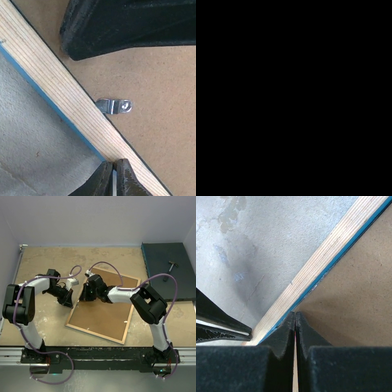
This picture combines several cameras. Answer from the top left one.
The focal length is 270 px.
Between the small metal clip at [114, 106] and the surface at [34, 12], the nearer to the camera turns out to be the surface at [34, 12].
From the viewpoint, the surface at [193, 181] is farther than the surface at [116, 131] by approximately 41mm.
The surface at [176, 160] lies at roughly 177mm from the camera.
The surface at [94, 89] sits 143mm from the camera.
